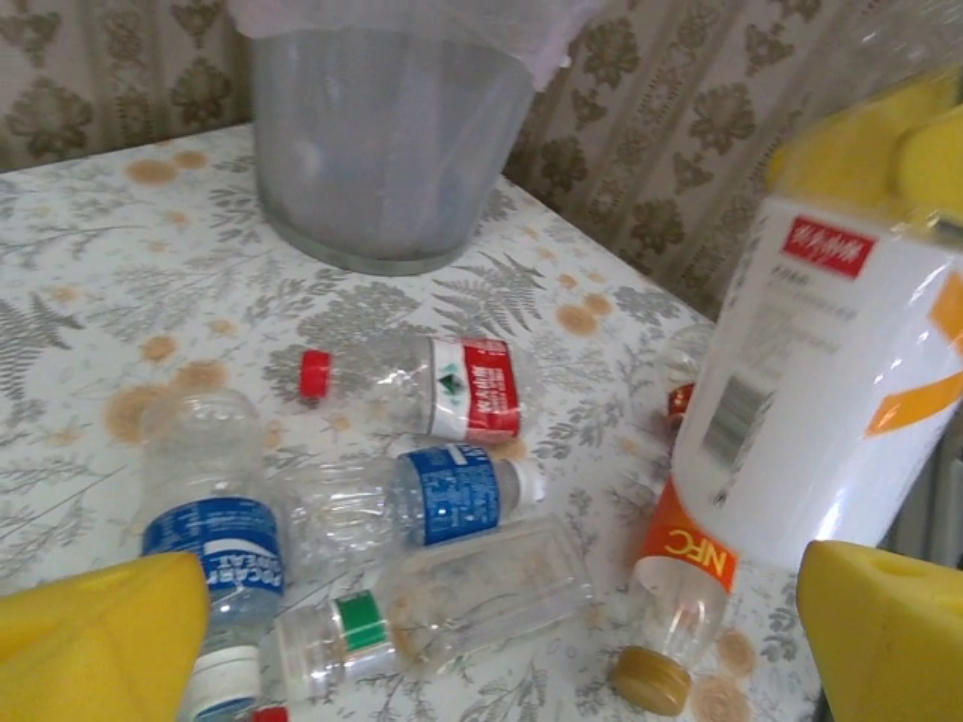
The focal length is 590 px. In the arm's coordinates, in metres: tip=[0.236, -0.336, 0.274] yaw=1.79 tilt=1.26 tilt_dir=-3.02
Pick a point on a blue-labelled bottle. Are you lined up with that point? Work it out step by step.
Blue-labelled bottle: at (444, 497)
Where the gripper would land if it went straight down: below the picture
Offset right in the picture ≈ 0.029 m
Offset up in the picture ≈ 0.137 m
Picture right, in the arm's axes = (cos(yaw), sin(yaw)) = (cos(1.79), sin(1.79)) = (-0.217, 0.976)
Picture up, in the arm's axes = (-sin(yaw), cos(yaw)) = (-0.976, -0.217)
Move = offset right × picture right + offset up × picture up = 0.029 × (-0.217, 0.976) + 0.137 × (-0.976, -0.217) = (-0.140, -0.001) m
Goal = tip + move = (0.236, -0.336) + (-0.140, -0.001) = (0.096, -0.337) m
Distance to move = √((-0.140)² + (-0.001)²) = 0.140 m
Lined up (within 0.02 m)? 0.140 ≥ 0.02, so no
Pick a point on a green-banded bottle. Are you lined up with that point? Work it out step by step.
Green-banded bottle: at (452, 602)
Where the gripper would land if it went straight down: below the picture
Offset right in the picture ≈ 0.038 m
Offset up in the picture ≈ 0.082 m
Picture right, in the arm's axes = (cos(yaw), sin(yaw)) = (cos(1.79), sin(1.79)) = (-0.217, 0.976)
Picture up, in the arm's axes = (-sin(yaw), cos(yaw)) = (-0.976, -0.217)
Move = offset right × picture right + offset up × picture up = 0.038 × (-0.217, 0.976) + 0.082 × (-0.976, -0.217) = (-0.088, 0.019) m
Goal = tip + move = (0.236, -0.336) + (-0.088, 0.019) = (0.148, -0.317) m
Distance to move = √((-0.088)² + 0.019²) = 0.090 m
Lined up (within 0.02 m)? 0.090 ≥ 0.02, so no
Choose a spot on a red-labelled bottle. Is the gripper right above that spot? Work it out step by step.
Red-labelled bottle: at (452, 387)
Where the gripper would land if it went straight down: below the picture
Offset right in the picture ≈ 0.034 m
Offset up in the picture ≈ 0.235 m
Picture right, in the arm's axes = (cos(yaw), sin(yaw)) = (cos(1.79), sin(1.79)) = (-0.217, 0.976)
Picture up, in the arm's axes = (-sin(yaw), cos(yaw)) = (-0.976, -0.217)
Move = offset right × picture right + offset up × picture up = 0.034 × (-0.217, 0.976) + 0.235 × (-0.976, -0.217) = (-0.237, -0.018) m
Goal = tip + move = (0.236, -0.336) + (-0.237, -0.018) = (-0.001, -0.354) m
Distance to move = √((-0.237)² + (-0.018)²) = 0.238 m
Lined up (within 0.02 m)? 0.238 ≥ 0.02, so no
